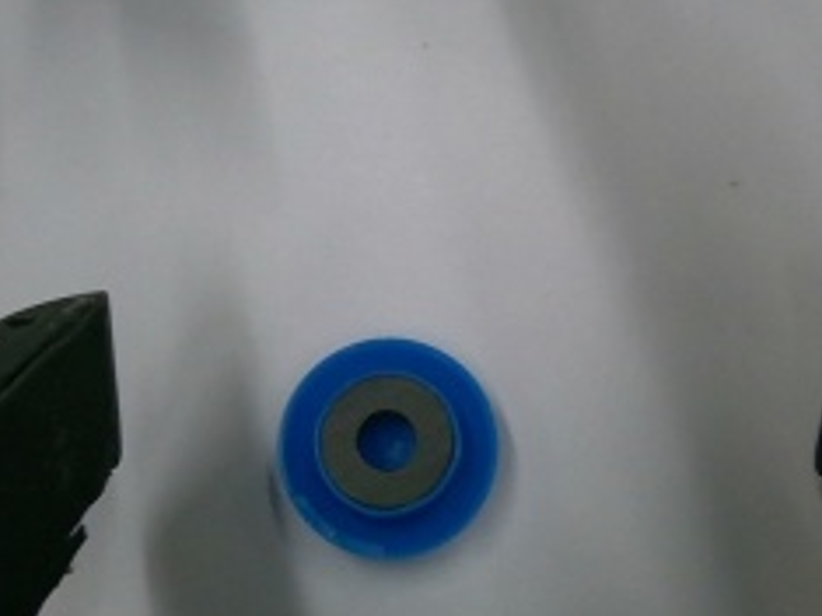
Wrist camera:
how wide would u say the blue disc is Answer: 28 mm
